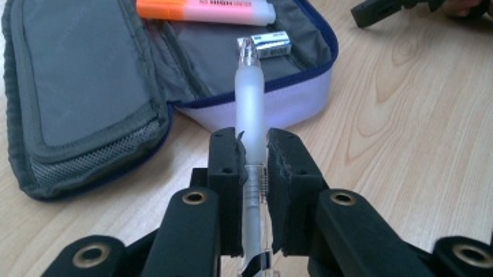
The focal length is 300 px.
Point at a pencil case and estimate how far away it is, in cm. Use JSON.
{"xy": [107, 68], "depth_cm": 20.3}
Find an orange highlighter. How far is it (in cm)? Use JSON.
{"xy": [212, 10], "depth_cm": 25.4}
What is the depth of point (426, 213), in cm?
19.5
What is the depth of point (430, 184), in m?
0.207
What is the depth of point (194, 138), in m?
0.212
